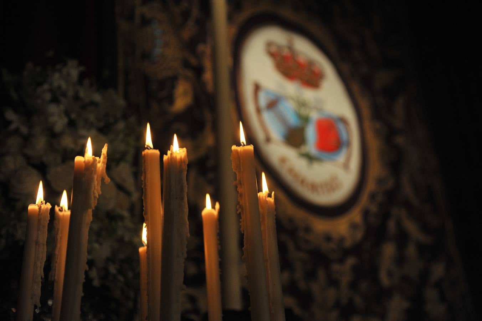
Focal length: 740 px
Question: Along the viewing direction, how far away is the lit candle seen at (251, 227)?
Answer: around 137.9 cm

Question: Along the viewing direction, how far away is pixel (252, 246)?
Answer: around 137.6 cm

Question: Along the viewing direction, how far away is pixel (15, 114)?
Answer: around 188.4 cm

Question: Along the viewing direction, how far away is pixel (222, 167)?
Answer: around 202.4 cm

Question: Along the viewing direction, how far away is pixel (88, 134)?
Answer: around 194.3 cm

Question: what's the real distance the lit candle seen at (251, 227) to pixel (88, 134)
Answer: around 73.0 cm

